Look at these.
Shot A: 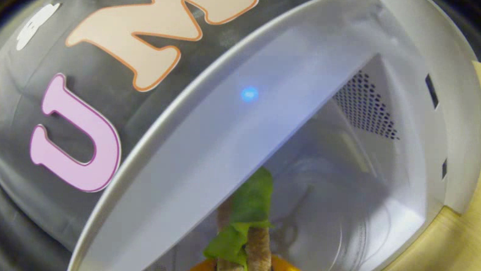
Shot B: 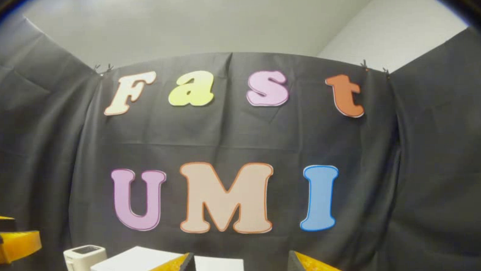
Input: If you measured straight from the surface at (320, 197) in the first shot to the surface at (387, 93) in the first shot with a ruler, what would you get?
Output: ~20.0 centimetres
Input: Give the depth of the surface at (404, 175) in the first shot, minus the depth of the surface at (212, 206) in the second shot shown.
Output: -57.3 centimetres
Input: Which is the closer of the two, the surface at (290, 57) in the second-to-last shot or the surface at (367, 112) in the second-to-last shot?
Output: the surface at (290, 57) in the second-to-last shot
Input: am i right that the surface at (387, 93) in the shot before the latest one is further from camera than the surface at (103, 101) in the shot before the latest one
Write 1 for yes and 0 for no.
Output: 0
